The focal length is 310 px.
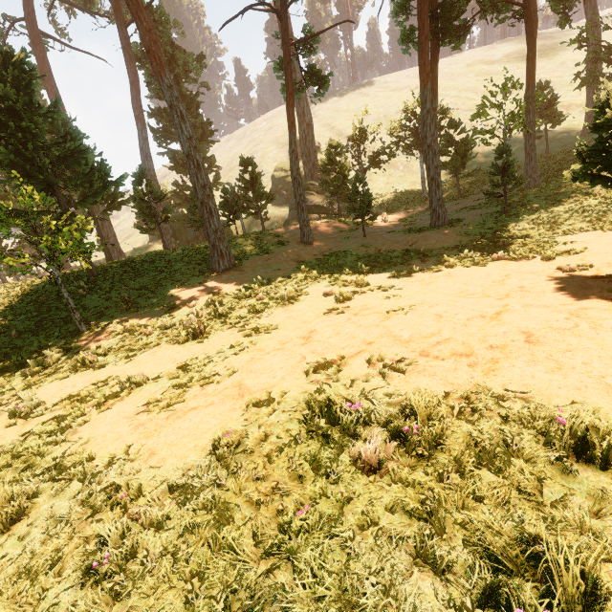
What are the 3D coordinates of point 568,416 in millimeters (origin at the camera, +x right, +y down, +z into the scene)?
(2446, 1029, 2852)

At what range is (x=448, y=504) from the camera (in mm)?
2383

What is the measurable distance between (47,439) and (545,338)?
817 cm

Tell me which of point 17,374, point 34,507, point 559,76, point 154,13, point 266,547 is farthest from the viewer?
point 559,76

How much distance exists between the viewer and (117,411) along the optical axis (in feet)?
18.7

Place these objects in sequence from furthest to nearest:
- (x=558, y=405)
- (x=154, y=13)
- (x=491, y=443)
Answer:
(x=154, y=13) → (x=558, y=405) → (x=491, y=443)

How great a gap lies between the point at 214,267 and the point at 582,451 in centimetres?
1548

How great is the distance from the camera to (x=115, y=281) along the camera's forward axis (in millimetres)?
16094

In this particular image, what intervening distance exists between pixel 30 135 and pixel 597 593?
22.5 metres

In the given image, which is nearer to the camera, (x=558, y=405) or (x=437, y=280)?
(x=558, y=405)

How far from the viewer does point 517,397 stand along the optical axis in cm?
351

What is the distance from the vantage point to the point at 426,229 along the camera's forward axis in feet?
61.1

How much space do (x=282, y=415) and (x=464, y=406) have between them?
89.8 inches

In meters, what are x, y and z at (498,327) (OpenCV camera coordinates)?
(3.41, 0.38, 5.41)

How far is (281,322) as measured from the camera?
882 centimetres

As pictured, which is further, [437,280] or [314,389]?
[437,280]

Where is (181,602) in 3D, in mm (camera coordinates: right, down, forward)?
(-929, 2210, 2277)

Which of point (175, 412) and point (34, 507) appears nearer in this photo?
point (34, 507)

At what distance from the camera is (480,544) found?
6.95 ft

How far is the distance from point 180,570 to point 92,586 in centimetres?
80

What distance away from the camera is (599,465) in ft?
8.17

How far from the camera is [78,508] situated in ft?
11.3

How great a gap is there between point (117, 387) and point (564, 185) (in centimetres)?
2522
